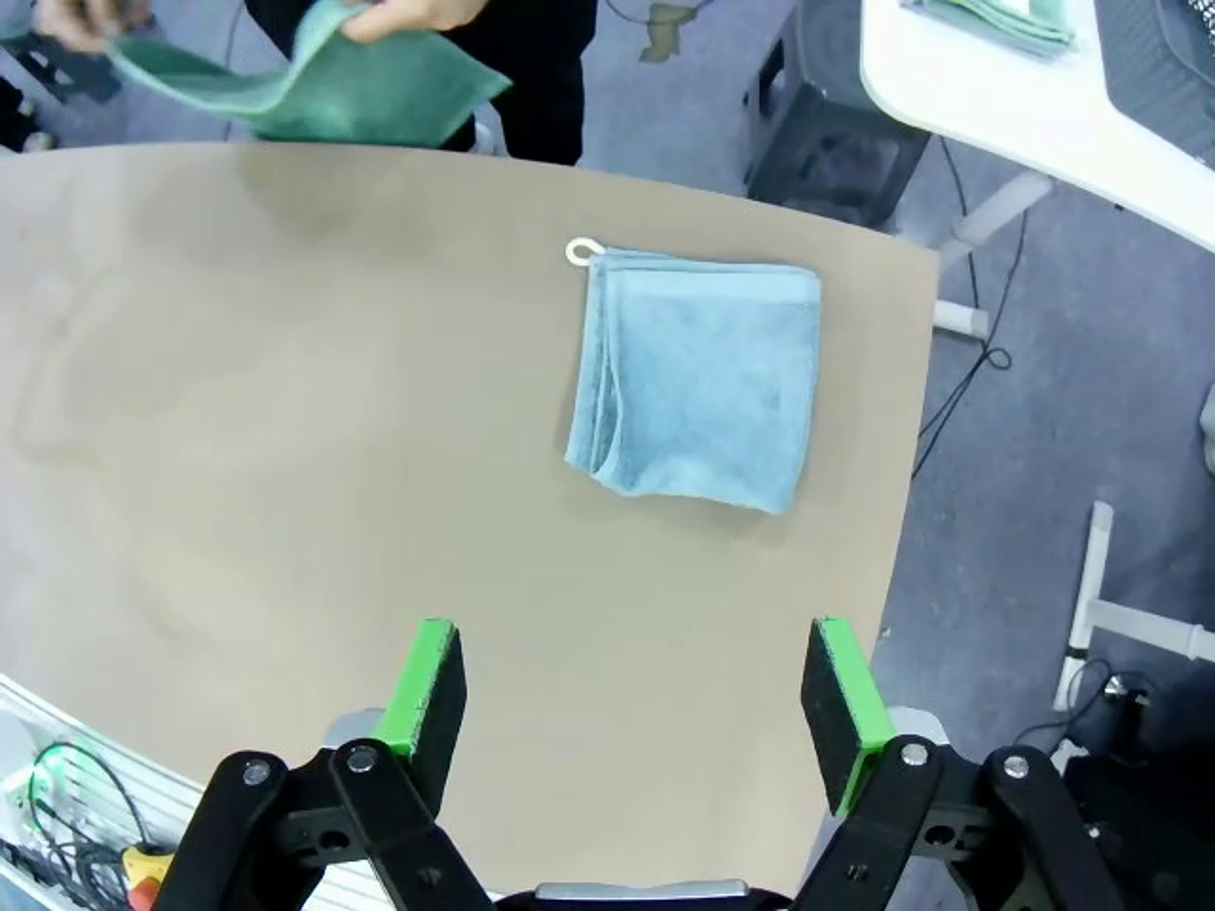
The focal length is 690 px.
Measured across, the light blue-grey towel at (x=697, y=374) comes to 6.7 in.
